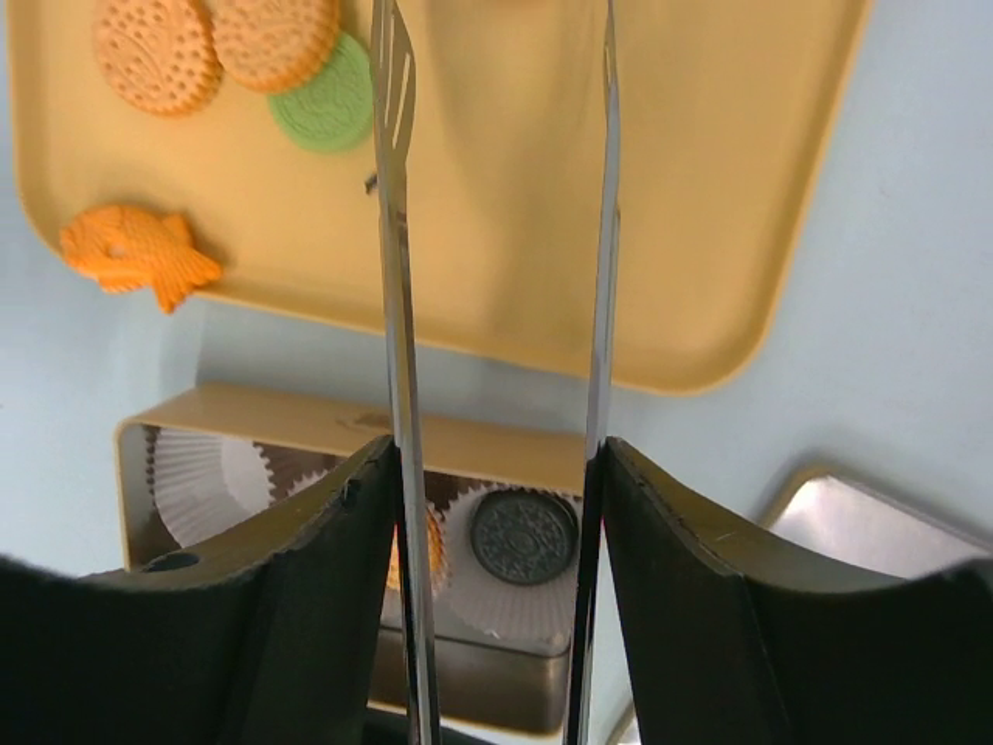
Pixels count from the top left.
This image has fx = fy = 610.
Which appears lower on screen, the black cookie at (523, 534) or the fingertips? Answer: The black cookie at (523, 534).
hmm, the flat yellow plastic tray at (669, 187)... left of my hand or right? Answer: Right.
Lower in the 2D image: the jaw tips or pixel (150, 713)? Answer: Pixel (150, 713).
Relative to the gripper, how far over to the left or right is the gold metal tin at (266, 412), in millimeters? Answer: 96 millimeters to the left.
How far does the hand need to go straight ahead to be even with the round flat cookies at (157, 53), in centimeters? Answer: 15.5 centimeters.
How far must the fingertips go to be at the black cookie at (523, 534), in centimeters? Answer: 11.7 centimeters.
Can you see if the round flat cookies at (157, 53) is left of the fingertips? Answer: Yes.
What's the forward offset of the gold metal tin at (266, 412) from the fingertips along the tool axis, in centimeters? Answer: 6.3 centimeters.
